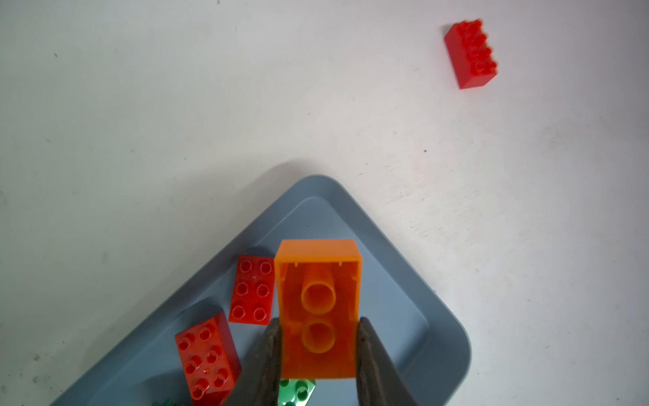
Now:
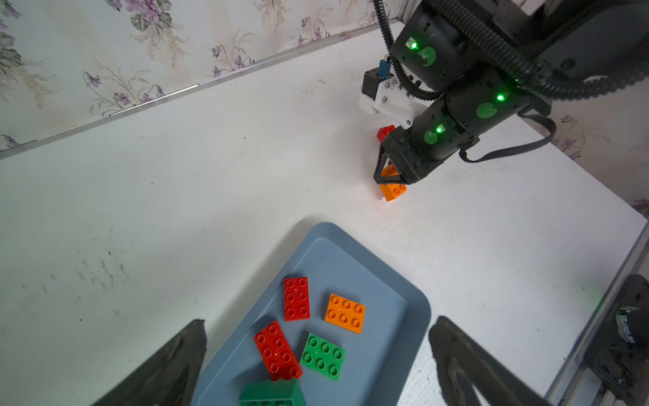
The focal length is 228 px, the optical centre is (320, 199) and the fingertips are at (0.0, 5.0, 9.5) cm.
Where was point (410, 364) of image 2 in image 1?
out of view
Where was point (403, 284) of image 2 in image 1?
[427, 297]
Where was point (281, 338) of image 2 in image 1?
[215, 350]
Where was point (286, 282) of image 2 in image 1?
[241, 262]
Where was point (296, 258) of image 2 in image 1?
[266, 222]
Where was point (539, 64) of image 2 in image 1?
out of view
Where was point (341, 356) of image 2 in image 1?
[307, 394]
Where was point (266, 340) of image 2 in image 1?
[192, 348]
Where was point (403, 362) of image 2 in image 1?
out of view
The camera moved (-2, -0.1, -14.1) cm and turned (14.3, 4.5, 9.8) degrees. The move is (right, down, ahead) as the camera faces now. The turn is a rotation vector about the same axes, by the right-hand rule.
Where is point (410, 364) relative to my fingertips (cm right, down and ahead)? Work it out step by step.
Same point in image 1: out of view, so can't triangulate
Depth by eye ~ 26.4 cm
Right of the camera ~ 10.4 cm
Down from the camera ~ 17.9 cm
From the fingertips = (right, down, depth) - fingertips = (10.4, 17.9, 26.4) - (0.0, 5.0, 9.5) = (10.4, 12.9, 16.9) cm
Between the fingers? no
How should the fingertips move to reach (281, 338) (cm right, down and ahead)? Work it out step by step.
Same point in image 1: (215, 350)
Lens distortion: small
With the camera's turn undone = (215, 350) rotated by (-14.3, -4.5, -9.8) degrees = (203, 485)
Disparity in y = 485 - 338 = 147 px
Pixels from centre = 485 - 199 = 286 px
Depth = (focal length * move down - pixels from centre * move ahead) / disparity = (228 * (-0.1) - 286 * (-14.1)) / 147 = (-22.8 - (-4032.6)) / 147 = 4009.8 / 147 = 27.3 cm
Right of the camera ~ -4.7 cm
Down from the camera ~ 15.6 cm
From the fingertips = (right, down, depth) - fingertips = (-4.7, 15.6, 27.3) - (0.0, 5.0, 9.5) = (-4.7, 10.6, 17.8) cm
Between the fingers? no
